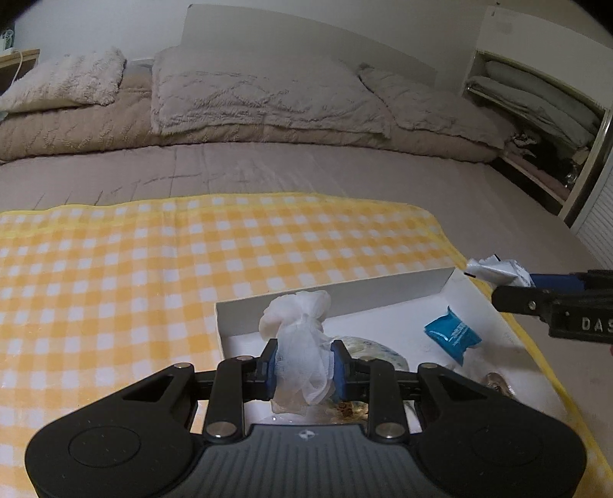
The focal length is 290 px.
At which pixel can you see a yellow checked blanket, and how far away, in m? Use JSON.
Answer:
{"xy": [153, 276], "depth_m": 0.299}

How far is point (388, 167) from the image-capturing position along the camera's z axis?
73.9cm

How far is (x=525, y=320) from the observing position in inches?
15.35

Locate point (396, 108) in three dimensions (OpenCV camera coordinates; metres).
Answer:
(0.319, -0.606, 0.846)

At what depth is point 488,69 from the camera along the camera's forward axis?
39.06 inches

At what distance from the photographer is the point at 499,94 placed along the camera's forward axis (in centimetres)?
93.9

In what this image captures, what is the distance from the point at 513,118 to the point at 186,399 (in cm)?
181.2

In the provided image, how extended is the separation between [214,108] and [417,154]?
712mm

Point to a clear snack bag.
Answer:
(368,347)

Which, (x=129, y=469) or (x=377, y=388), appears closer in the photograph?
(x=129, y=469)

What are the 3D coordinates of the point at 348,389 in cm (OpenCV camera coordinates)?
(1.5, 4.0, 9.9)

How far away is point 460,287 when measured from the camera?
0.355 metres

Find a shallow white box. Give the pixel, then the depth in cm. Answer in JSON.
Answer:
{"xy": [345, 293], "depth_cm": 29.5}

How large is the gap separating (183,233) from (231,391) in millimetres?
328

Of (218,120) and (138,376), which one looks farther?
(218,120)

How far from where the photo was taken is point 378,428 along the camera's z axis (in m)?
0.061

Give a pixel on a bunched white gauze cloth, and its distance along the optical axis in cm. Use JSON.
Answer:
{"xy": [301, 345], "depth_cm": 12.9}

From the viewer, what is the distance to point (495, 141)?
1.003 m

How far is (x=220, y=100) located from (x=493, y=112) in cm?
143.9

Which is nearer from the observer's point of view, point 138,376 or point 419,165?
point 138,376

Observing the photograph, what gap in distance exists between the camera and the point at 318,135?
735 mm

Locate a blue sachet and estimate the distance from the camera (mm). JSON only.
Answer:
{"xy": [452, 335], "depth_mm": 305}
